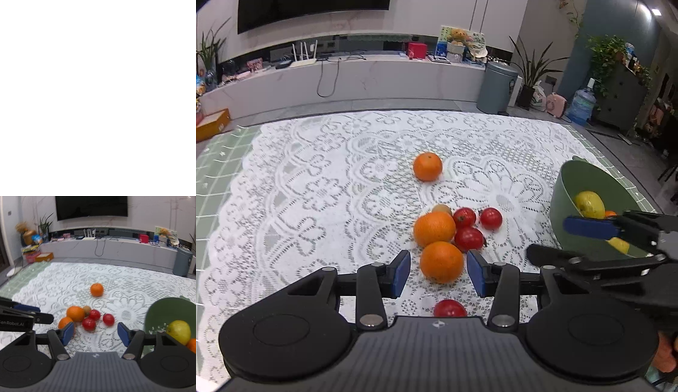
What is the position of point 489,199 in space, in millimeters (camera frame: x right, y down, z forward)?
(77, -3, 334)

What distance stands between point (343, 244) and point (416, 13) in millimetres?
1831

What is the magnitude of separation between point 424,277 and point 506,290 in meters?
0.168

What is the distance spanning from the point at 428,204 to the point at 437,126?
232mm

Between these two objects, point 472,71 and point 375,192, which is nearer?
point 375,192

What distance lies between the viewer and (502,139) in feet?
1.595

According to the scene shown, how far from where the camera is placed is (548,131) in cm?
59.8

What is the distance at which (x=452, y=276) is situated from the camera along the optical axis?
21.3cm

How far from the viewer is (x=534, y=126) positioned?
592 millimetres

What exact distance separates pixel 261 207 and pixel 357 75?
4.705ft

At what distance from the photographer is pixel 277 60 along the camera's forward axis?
1.168 meters

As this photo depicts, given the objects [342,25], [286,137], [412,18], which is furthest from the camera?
[412,18]

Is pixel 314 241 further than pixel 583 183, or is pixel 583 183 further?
pixel 583 183

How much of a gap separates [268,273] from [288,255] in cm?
3.4

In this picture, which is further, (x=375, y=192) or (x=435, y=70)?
(x=435, y=70)

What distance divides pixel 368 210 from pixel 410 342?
249 millimetres

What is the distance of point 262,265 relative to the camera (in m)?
0.197

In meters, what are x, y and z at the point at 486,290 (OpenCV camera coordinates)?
(0.023, 0.043, 0.101)

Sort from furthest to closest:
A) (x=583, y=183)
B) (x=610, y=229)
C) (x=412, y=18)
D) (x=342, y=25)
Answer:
(x=412, y=18), (x=342, y=25), (x=583, y=183), (x=610, y=229)

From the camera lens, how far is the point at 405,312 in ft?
0.669

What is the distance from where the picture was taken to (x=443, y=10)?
1.306 meters

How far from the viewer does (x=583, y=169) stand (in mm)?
329

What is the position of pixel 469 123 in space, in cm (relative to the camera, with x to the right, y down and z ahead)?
(7.5, -18.7, 51.5)
